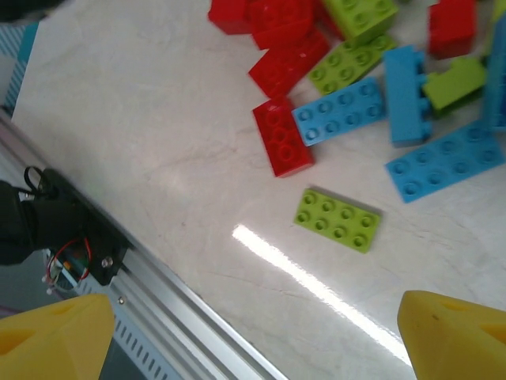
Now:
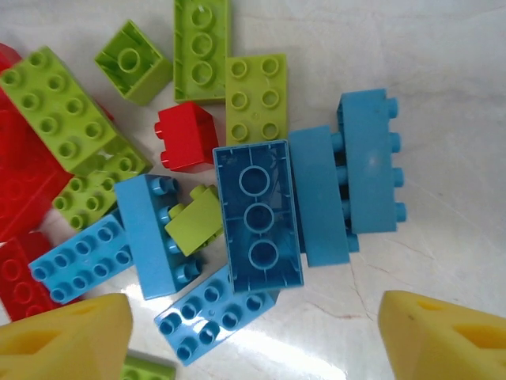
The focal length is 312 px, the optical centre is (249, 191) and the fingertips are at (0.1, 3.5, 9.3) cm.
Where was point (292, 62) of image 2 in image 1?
out of view
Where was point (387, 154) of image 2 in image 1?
out of view
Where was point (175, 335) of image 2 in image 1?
[403, 176]
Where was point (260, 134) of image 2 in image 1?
out of view
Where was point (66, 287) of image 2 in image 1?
[318, 130]
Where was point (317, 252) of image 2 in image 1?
out of view
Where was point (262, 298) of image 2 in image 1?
[496, 154]
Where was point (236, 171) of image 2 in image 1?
out of view
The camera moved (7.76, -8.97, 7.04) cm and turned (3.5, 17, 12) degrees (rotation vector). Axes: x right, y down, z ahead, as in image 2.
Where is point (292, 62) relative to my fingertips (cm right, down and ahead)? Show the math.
In image 1: out of view, so can't triangulate
Depth ≈ 17.5 cm
Right of the camera = (x - centre x) · depth / focal length = (292 - 249) · 17.5 / 312 = 2.4 cm
Down from the camera = (y - centre y) · depth / focal length = (62 - 191) · 17.5 / 312 = -7.2 cm
Offset = (right, down, depth) - fingertips = (2.4, -7.2, 17.5) - (0.1, 3.5, 9.3) = (2.3, -10.7, 8.2) cm
Between the fingers? no
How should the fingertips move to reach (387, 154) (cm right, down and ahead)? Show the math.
In image 1: out of view, so can't triangulate
Depth ≈ 13.5 cm
Right of the camera = (x - centre x) · depth / focal length = (387 - 249) · 13.5 / 312 = 6.0 cm
Down from the camera = (y - centre y) · depth / focal length = (154 - 191) · 13.5 / 312 = -1.6 cm
Offset = (right, down, depth) - fingertips = (6.0, -1.6, 13.5) - (0.1, 3.5, 9.3) = (5.9, -5.1, 4.2) cm
Between the fingers? no
